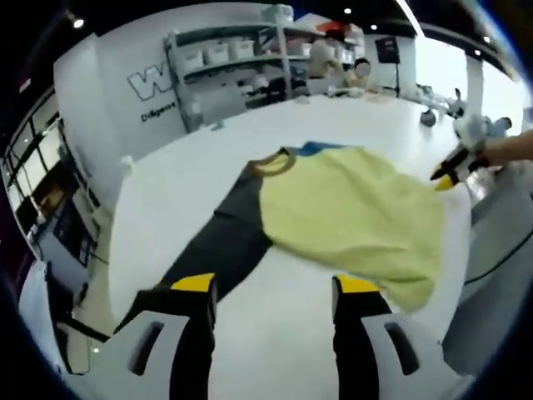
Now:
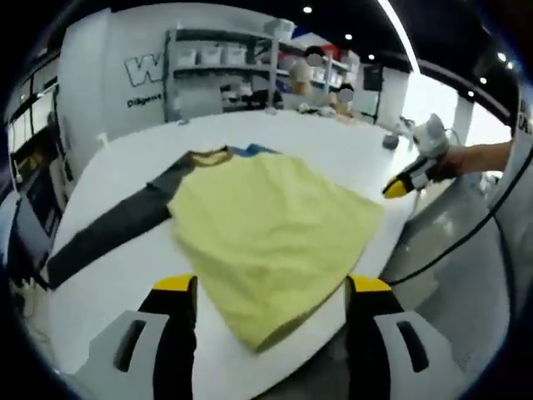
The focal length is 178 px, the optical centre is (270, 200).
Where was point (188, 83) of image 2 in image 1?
[200, 86]
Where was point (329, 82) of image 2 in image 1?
[341, 59]
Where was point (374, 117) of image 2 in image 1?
[396, 89]
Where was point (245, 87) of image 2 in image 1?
[259, 78]
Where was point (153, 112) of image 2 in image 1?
[171, 121]
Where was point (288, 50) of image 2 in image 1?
[292, 34]
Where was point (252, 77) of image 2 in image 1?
[264, 68]
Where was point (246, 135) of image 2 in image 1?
[297, 131]
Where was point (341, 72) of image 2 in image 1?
[350, 47]
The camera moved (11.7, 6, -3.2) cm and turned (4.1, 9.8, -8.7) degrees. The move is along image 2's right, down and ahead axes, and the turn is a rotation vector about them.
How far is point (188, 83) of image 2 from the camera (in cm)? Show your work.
Match in image 1: (200, 86)
Lens distortion: too large to triangulate
Estimated depth ≈ 206.8 cm
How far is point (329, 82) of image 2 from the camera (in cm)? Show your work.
Match in image 1: (341, 59)
Lens distortion: too large to triangulate
Estimated depth ≈ 297.1 cm
